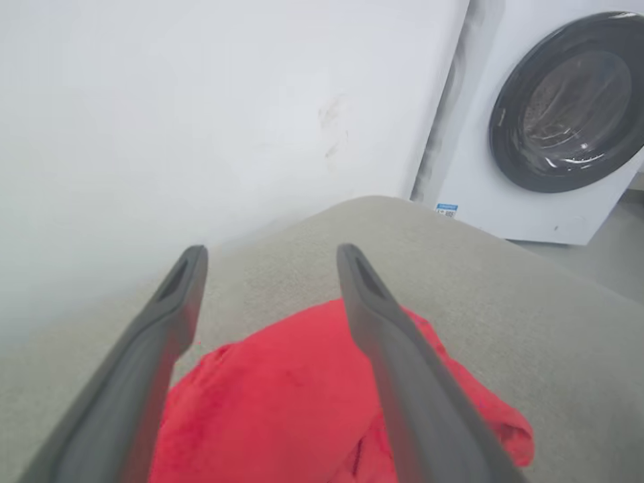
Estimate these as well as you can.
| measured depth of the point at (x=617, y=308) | 18 inches. |
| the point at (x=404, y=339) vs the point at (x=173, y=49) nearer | The point at (x=404, y=339). |
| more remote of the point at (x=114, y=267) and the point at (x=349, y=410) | The point at (x=114, y=267). |
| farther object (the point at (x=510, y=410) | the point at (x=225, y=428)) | The point at (x=510, y=410). |
